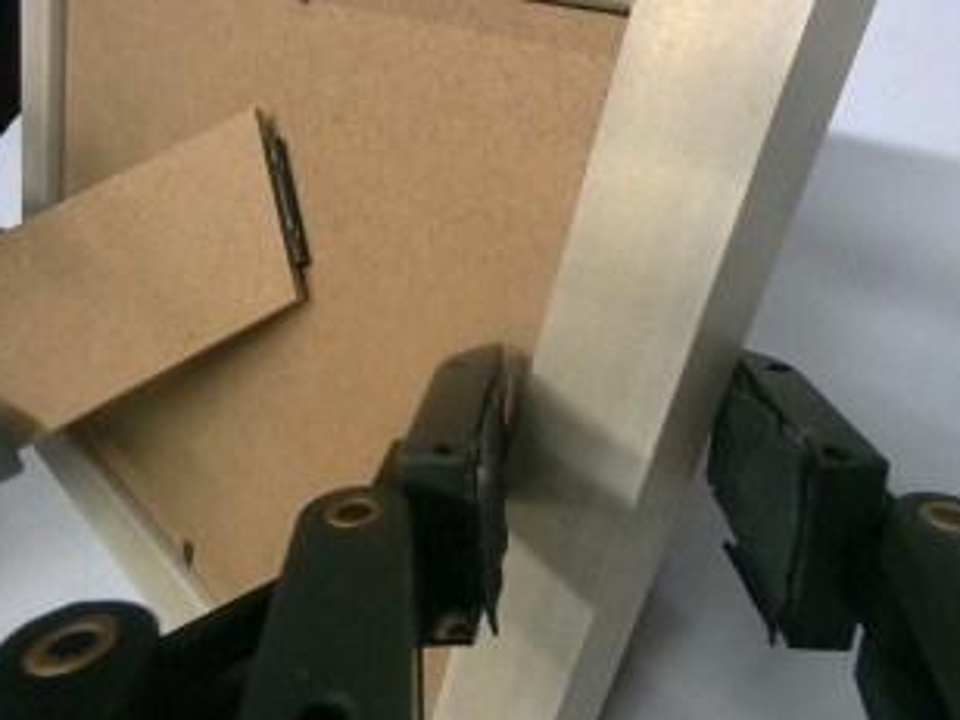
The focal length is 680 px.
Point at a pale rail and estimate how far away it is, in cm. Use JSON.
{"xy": [693, 235], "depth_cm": 7.9}
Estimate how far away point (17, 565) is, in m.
0.255
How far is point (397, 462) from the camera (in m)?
0.073
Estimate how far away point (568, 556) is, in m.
0.094
